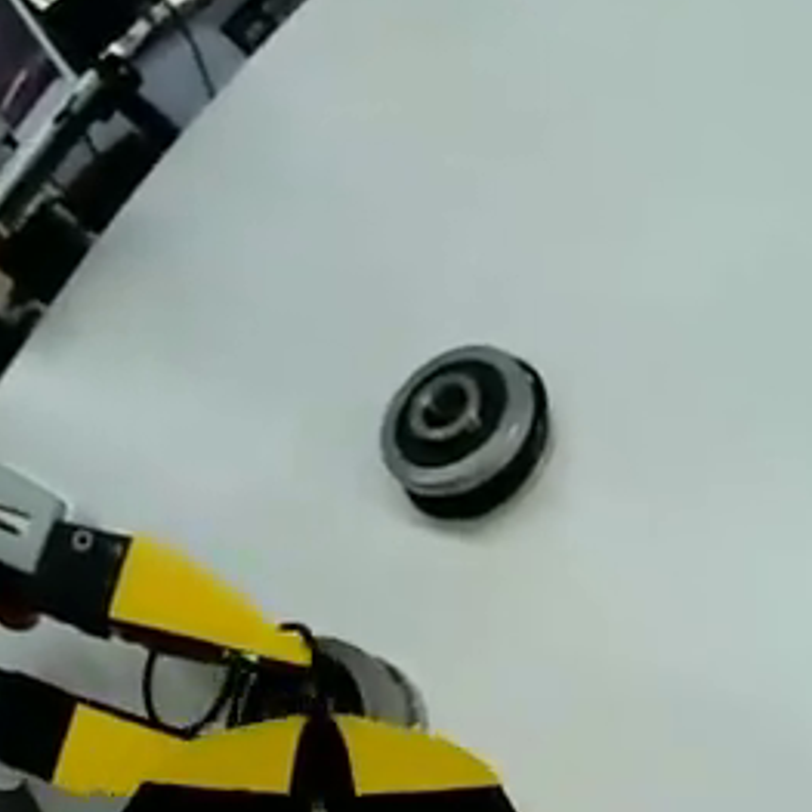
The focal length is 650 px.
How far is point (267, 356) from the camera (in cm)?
26.7
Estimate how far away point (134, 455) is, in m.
0.293
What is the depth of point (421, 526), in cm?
17.0
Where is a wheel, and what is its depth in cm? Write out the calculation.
Pixel: (467, 427)
Endpoints: (403, 493), (530, 366)
Size in pixels = √((530 − 403)² + (493 − 366)²) = 180 px
True size ≈ 4.4 cm
Depth = focal length × true size / size in pixels = 650 × 4.4 / 180 = 15.9 cm
